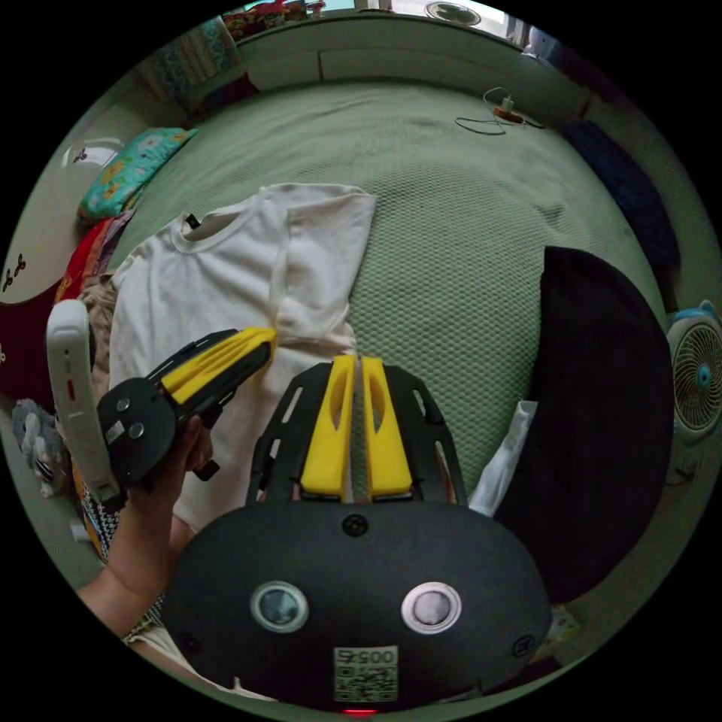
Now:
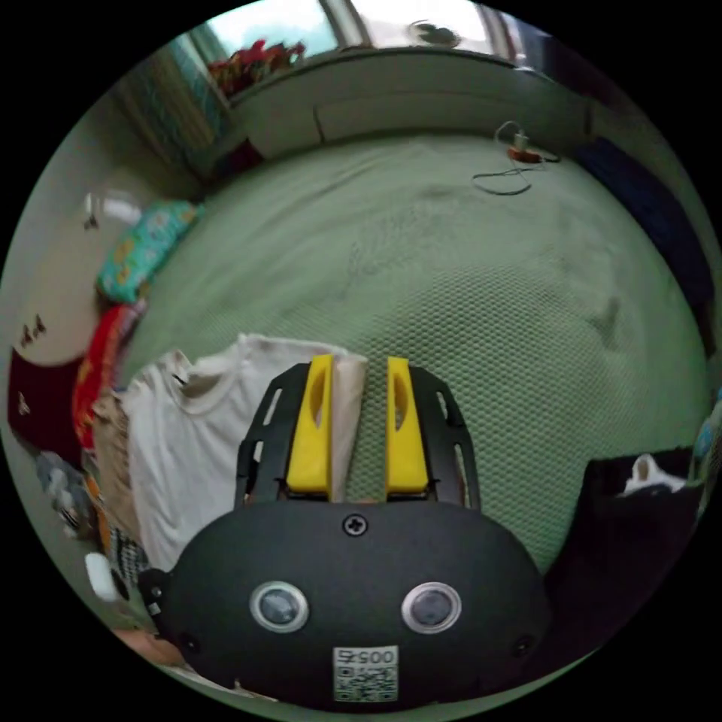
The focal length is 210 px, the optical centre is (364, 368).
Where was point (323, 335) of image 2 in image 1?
[335, 182]
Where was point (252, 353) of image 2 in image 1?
[273, 194]
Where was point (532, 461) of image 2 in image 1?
[496, 260]
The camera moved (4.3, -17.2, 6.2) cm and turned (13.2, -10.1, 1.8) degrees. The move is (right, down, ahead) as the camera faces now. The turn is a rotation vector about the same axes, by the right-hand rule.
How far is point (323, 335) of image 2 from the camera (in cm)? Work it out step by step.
In image 1: (335, 182)
Lens distortion: too large to triangulate
Depth ≈ 23.7 cm
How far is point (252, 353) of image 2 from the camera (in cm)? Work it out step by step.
In image 1: (273, 194)
Lens distortion: too large to triangulate
Depth ≈ 24.3 cm
